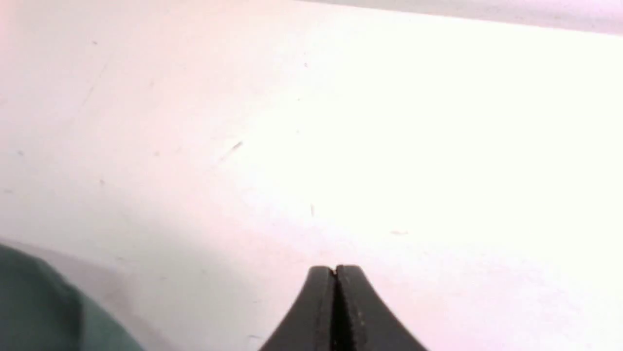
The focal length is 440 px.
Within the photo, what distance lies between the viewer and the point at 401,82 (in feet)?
0.763

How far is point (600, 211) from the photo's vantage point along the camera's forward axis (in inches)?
6.84

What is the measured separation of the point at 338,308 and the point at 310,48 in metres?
0.196

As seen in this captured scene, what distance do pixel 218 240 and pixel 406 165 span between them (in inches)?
3.53

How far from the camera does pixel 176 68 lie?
0.267 meters

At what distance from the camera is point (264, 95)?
0.791 ft

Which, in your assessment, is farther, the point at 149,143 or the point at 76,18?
the point at 76,18

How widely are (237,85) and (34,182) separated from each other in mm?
115

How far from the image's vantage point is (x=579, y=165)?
0.616ft

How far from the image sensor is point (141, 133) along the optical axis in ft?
0.777

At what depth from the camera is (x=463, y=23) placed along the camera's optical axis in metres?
0.254

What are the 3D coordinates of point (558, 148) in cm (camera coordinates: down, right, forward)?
(-1.5, 10.4, 19.4)

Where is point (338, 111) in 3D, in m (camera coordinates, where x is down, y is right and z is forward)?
(-0.037, 0.009, 0.226)

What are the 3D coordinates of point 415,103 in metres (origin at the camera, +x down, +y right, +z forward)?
(-0.040, 0.048, 0.222)

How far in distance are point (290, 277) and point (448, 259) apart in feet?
0.205

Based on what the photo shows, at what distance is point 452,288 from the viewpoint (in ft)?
0.538

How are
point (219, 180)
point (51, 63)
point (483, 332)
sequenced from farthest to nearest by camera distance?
point (51, 63), point (219, 180), point (483, 332)

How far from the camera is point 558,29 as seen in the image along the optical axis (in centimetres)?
24.2

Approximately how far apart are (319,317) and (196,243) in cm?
11.6

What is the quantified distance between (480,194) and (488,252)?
2.7 cm

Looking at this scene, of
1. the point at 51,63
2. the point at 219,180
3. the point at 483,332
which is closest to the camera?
the point at 483,332

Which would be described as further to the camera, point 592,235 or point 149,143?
point 149,143

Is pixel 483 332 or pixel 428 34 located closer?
pixel 483 332
